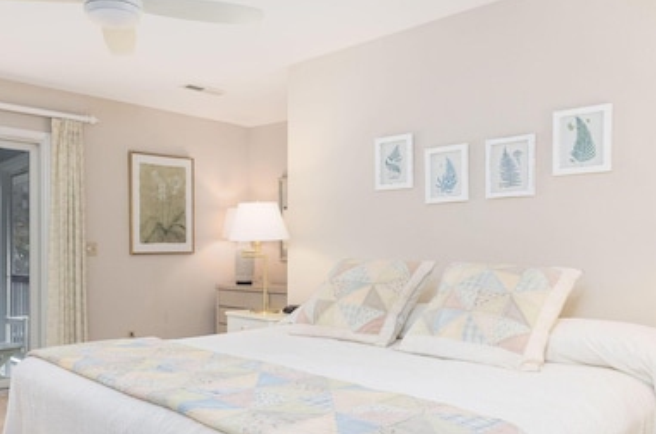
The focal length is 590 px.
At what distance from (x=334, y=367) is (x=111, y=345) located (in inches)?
40.1

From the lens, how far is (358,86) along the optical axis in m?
3.82

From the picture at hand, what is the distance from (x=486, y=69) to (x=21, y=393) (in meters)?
2.75

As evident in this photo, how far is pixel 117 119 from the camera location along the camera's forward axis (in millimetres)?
4966

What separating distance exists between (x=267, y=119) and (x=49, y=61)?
225cm

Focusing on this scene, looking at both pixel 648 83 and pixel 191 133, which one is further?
pixel 191 133

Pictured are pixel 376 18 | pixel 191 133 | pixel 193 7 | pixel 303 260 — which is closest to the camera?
pixel 193 7

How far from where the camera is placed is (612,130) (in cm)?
284

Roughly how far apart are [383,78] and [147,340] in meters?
2.11

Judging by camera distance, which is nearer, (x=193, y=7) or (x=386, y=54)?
(x=193, y=7)

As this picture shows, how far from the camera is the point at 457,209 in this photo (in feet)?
11.0

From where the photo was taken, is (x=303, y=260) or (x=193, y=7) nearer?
(x=193, y=7)

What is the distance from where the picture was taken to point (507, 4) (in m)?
3.20

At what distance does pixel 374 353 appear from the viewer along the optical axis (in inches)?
103

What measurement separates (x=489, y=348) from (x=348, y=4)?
1907mm

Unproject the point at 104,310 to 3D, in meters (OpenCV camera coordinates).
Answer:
(-1.90, 0.79, 4.77)

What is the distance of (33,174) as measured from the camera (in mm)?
4506

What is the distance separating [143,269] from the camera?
5.07 metres

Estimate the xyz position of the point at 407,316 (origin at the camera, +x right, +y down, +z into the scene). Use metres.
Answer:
(0.39, 0.50, 2.97)

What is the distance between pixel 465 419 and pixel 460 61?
2.31 metres

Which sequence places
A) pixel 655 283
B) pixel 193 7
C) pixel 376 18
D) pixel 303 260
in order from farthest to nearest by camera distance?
pixel 303 260, pixel 376 18, pixel 655 283, pixel 193 7

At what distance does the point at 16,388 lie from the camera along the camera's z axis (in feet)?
7.39

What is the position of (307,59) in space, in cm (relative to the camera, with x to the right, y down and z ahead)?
(-15, -106, 409)
